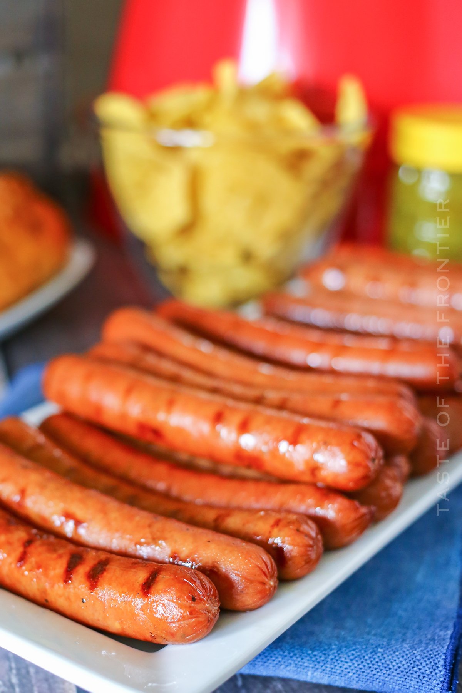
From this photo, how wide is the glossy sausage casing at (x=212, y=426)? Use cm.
2.3 cm
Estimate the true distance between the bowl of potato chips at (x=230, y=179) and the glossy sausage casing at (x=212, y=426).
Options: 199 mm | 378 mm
199 mm
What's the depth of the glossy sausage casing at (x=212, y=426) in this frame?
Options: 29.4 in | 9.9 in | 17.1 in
17.1 in
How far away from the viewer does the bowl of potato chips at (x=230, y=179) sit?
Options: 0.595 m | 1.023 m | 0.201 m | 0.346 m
0.595 m
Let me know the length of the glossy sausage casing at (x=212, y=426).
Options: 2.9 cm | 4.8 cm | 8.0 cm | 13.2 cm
13.2 cm
